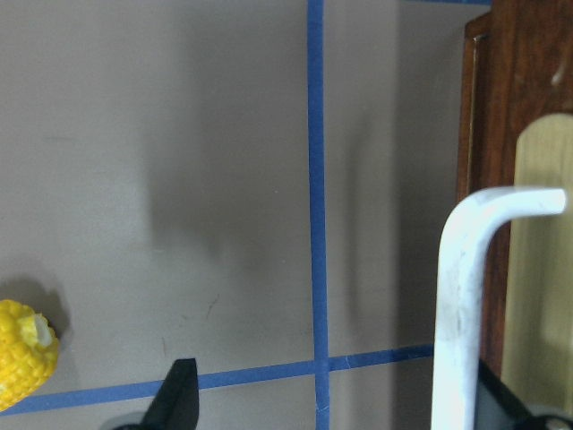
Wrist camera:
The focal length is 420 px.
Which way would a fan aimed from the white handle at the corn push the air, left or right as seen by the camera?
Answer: left
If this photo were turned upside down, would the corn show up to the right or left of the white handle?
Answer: right
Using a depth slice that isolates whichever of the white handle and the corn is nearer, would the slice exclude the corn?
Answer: yes
